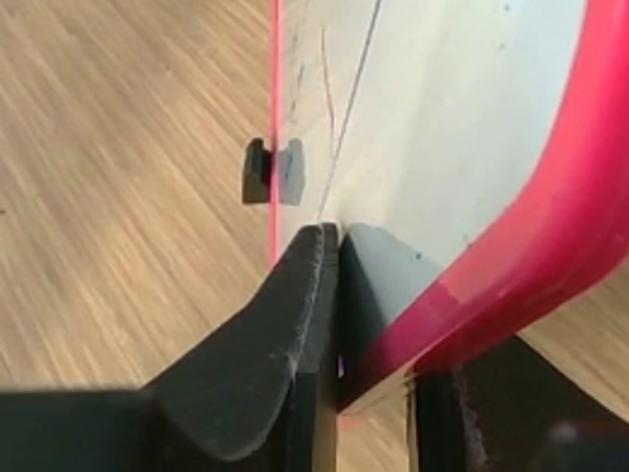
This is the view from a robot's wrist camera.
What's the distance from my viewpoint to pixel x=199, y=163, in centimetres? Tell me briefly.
It's roughly 39.9 centimetres from the lens.
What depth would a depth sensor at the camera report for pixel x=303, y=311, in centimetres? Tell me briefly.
Its depth is about 10.7 centimetres.
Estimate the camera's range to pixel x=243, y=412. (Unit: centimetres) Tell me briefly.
Looks like 7.9 centimetres.
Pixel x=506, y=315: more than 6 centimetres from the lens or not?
yes
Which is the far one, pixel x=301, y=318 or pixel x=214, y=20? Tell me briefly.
Pixel x=214, y=20 is further away.
